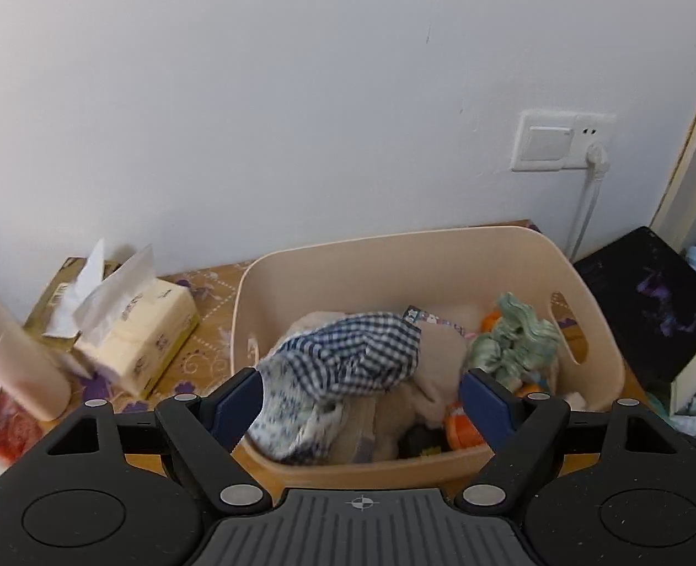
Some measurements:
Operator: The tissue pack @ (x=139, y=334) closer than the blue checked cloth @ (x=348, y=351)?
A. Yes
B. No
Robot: B
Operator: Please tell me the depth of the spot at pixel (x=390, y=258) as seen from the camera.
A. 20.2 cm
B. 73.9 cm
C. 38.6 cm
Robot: C
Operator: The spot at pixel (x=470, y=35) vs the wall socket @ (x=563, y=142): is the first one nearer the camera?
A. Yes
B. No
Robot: A
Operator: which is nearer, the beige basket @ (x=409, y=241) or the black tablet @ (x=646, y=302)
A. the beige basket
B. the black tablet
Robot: A
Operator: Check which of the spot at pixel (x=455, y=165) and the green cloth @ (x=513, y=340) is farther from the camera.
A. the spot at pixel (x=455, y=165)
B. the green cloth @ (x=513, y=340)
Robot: A
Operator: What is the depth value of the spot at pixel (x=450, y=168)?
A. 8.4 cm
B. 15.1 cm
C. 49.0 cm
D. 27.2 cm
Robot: C
